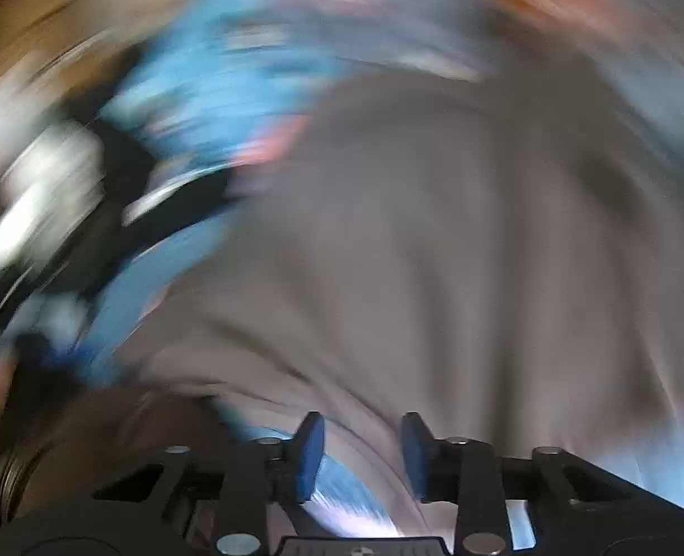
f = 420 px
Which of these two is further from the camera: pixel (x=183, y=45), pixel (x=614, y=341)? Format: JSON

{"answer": "pixel (x=183, y=45)"}

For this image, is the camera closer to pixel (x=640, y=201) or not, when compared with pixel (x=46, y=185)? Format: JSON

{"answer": true}

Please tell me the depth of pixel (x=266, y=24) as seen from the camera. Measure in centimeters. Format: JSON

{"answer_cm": 74.5}

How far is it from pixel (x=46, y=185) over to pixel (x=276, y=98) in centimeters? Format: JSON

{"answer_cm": 54.0}

